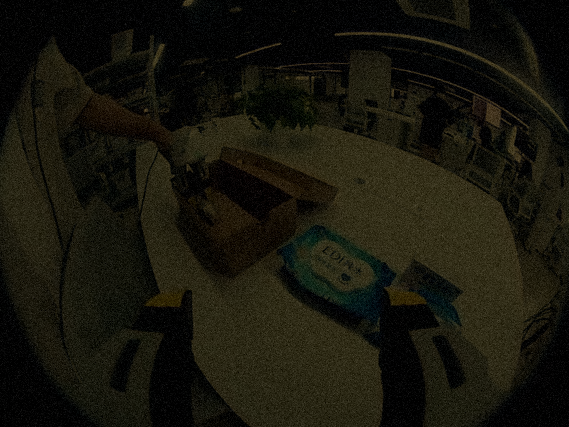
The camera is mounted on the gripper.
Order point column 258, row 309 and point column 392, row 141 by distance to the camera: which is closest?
point column 258, row 309
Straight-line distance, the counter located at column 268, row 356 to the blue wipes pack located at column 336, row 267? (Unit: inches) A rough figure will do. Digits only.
7
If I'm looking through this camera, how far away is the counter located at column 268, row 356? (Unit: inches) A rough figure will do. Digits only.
8
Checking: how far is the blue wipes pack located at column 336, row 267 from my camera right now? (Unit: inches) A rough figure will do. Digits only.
11
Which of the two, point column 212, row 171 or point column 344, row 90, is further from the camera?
point column 344, row 90
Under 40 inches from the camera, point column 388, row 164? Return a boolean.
True
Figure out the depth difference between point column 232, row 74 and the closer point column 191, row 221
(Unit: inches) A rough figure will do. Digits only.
179
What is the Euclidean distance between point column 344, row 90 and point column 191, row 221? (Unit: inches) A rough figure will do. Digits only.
240
